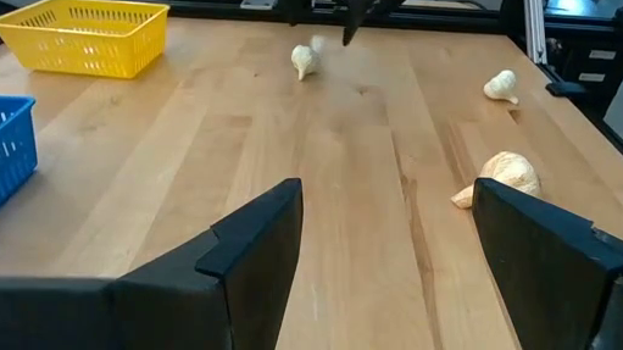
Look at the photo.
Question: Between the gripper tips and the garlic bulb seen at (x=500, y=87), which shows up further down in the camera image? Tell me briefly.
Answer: In the camera image, the gripper tips appear further down.

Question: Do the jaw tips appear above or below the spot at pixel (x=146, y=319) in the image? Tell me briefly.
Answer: In the image, the jaw tips are above the spot at pixel (x=146, y=319).

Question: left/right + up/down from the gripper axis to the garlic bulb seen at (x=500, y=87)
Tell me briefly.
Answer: Shift 16 cm to the right and 5 cm down.

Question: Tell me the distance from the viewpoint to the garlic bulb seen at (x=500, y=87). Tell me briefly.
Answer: About 46 cm.

